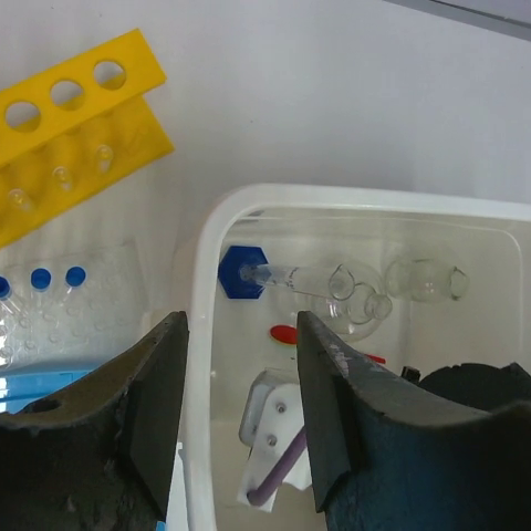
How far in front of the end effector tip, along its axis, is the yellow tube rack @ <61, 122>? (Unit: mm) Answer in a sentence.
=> The approach-axis offset between the TCP and the yellow tube rack @ <61, 122> is 174 millimeters.
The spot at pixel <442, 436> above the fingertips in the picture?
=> No.
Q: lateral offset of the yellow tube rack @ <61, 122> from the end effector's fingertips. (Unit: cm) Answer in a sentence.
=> The lateral move that lines the hand up with the yellow tube rack @ <61, 122> is 11.9 centimeters to the left.
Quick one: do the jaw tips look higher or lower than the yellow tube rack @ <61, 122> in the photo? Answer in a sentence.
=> The jaw tips are lower in the photo.
